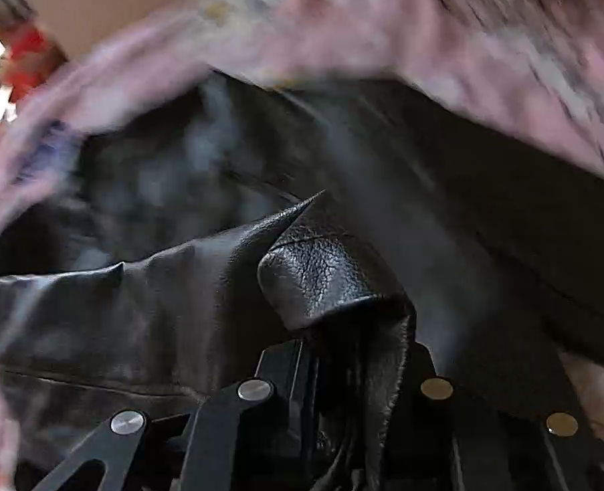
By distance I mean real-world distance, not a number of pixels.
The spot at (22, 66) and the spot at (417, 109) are one thousand five hundred twenty millimetres apart.
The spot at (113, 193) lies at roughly four hundred twenty-three millimetres from the camera.
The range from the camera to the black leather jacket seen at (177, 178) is four hundred twelve millimetres.
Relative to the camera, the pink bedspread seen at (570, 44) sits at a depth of three hundred seventy-one millimetres.
